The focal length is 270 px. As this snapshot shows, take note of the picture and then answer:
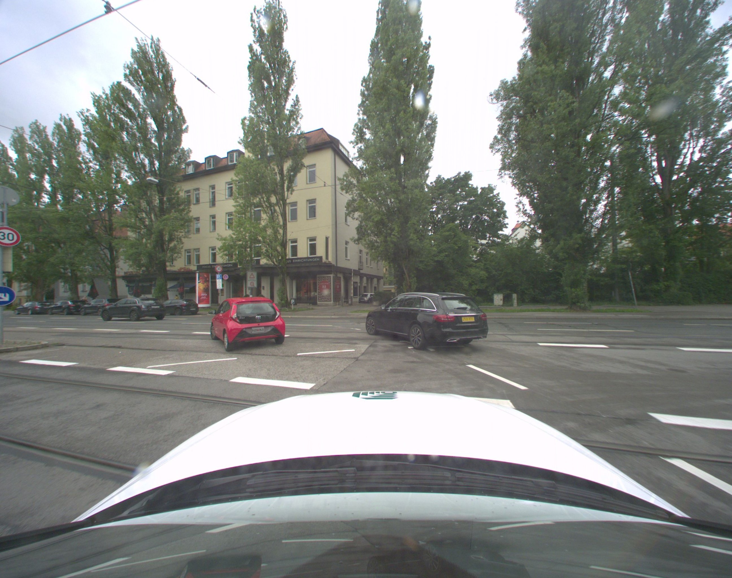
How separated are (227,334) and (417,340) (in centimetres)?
527

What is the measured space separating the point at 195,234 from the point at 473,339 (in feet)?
138

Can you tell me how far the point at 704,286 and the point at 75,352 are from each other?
3777 centimetres

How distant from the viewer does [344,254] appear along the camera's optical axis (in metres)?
33.4

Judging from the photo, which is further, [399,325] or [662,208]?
[662,208]

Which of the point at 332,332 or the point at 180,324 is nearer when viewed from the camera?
the point at 332,332

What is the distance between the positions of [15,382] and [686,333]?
16.7 m

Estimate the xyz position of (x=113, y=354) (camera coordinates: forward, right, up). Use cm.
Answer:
(740, -695, -179)

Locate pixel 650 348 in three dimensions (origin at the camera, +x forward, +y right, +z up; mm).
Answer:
(6781, 6922, -1487)

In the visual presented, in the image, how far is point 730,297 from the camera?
21.5 meters

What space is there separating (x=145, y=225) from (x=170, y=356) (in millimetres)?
32110

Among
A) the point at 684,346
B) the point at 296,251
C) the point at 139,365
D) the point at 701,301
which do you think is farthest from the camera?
the point at 296,251

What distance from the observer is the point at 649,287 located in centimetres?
2173

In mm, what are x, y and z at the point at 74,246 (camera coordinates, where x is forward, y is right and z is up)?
(34993, -37930, 5110)

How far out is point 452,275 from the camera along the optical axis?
2633 cm

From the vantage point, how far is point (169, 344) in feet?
28.5

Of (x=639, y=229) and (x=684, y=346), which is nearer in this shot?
(x=684, y=346)

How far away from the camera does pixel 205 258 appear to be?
37134 mm

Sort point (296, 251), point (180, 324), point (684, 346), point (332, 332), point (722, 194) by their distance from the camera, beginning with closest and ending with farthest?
point (684, 346), point (332, 332), point (180, 324), point (722, 194), point (296, 251)

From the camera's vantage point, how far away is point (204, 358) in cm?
671

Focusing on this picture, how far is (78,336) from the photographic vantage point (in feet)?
36.3

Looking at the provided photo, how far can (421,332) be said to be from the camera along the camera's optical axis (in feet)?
22.9

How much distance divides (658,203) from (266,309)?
95.2 feet
